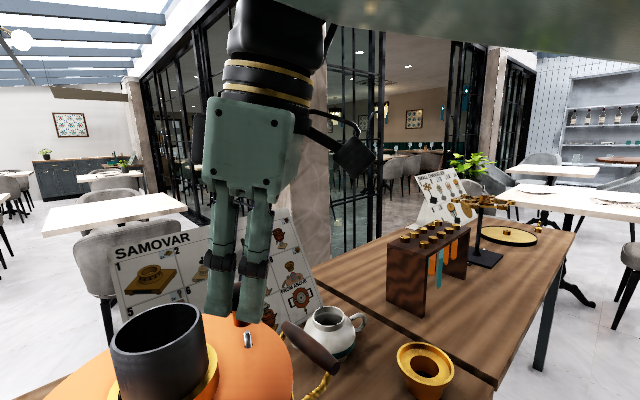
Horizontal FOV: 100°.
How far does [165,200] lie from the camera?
2.12m

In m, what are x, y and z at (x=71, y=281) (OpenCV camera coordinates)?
(-2.246, 0.736, 2.426)

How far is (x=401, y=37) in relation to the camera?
137.22 inches

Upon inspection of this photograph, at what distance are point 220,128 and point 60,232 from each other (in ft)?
6.34

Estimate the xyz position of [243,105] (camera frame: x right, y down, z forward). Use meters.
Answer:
(-0.045, -0.056, 0.159)

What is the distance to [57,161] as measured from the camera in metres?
5.87

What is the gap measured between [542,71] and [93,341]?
8263 millimetres

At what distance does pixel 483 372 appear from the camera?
52.7cm

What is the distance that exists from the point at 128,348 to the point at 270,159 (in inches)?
7.00

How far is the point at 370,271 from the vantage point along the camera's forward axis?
3.047 feet

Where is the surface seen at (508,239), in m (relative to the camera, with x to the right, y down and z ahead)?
(0.791, 0.166, 1.127)

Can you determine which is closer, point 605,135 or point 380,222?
point 380,222

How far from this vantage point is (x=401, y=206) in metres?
4.57

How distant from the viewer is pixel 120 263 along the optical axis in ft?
1.68

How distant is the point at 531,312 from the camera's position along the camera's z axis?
693 millimetres

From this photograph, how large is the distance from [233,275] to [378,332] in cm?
54.4

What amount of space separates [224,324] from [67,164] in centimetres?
800.2

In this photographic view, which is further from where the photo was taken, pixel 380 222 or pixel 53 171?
pixel 53 171

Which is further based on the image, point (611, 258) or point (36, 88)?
point (36, 88)

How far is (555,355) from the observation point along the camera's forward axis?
1461 mm

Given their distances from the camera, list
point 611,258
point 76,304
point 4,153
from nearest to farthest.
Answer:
1. point 76,304
2. point 611,258
3. point 4,153

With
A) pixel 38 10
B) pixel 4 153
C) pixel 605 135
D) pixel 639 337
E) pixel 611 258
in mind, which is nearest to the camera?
pixel 639 337

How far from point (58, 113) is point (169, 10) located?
4937mm
